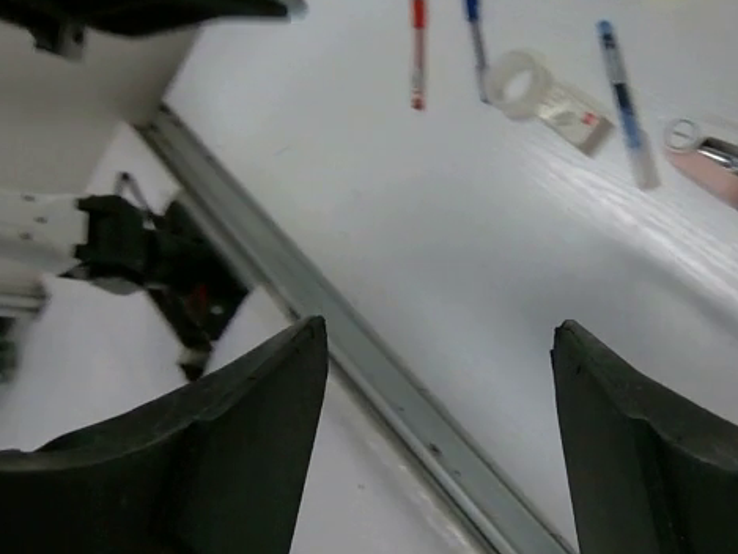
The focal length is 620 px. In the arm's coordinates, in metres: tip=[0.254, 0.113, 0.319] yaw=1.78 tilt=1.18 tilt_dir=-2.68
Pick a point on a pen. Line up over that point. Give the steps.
Pen: at (642, 169)
Where the gripper would land: (691, 378)
Gap right in the image ≈ -0.023 m
Gap up in the image ≈ 0.149 m
Image right, in the arm's axes = (cos(yaw), sin(yaw)) = (cos(1.78), sin(1.78)) = (-0.208, 0.978)
Image up, in the arm's axes = (-sin(yaw), cos(yaw)) = (-0.978, -0.208)
Move = gap right × image right + gap up × image up = -0.023 × (-0.208, 0.978) + 0.149 × (-0.978, -0.208) = (-0.141, -0.053) m
Target = tip + move = (0.254, 0.113) + (-0.141, -0.053) = (0.113, 0.060) m
Distance to move = √((-0.141)² + (-0.053)²) = 0.151 m
Lined up before the move (within 0.02 m)? 0.151 ≥ 0.02, so no
